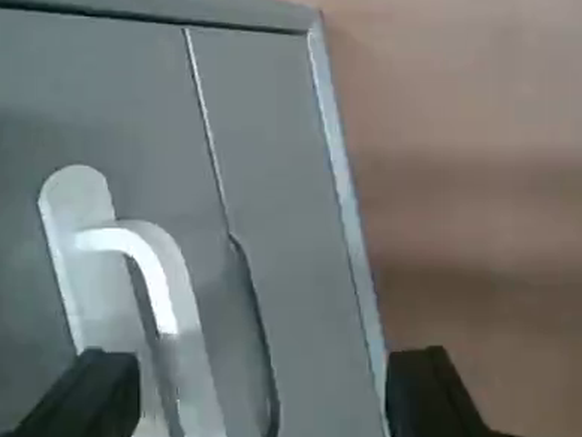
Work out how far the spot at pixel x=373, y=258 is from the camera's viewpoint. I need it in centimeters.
42.8 cm
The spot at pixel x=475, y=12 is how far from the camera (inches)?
14.1 in
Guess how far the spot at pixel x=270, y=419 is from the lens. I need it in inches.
11.6 in
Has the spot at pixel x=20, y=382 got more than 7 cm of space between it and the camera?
yes
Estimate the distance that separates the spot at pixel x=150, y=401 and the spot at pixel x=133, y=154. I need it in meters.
0.089 m
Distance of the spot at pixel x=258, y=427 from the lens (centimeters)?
28.2 cm
